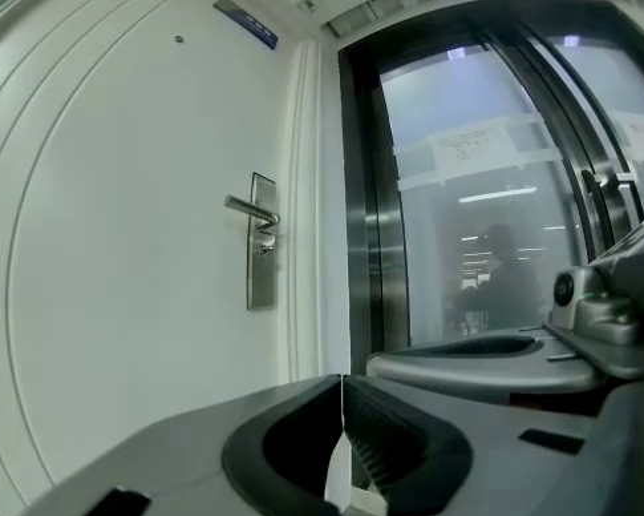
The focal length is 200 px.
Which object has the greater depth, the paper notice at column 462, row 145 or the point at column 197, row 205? the paper notice at column 462, row 145
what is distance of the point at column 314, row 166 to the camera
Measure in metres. ~0.599 metres
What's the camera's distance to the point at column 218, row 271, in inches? ~15.1 inches
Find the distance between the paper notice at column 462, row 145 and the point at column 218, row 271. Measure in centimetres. ~92.8 centimetres
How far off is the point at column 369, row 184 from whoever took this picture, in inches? ~31.7 inches
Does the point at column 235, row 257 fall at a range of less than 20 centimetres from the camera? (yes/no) no
